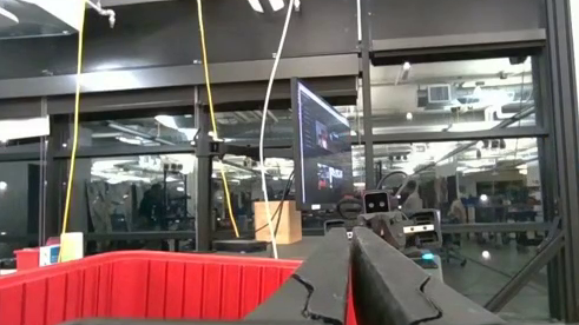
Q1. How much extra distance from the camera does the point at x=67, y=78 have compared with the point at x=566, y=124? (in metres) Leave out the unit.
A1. 3.06

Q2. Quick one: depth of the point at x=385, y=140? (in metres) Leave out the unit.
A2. 3.55

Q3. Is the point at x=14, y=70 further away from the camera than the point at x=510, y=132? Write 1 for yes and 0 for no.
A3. 1

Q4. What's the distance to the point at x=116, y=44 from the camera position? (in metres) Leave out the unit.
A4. 3.75

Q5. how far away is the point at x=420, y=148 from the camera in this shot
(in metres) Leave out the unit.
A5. 3.55

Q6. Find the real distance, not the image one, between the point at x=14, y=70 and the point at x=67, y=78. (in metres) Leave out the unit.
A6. 0.56

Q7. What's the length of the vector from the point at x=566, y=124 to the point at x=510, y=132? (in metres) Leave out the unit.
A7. 2.96

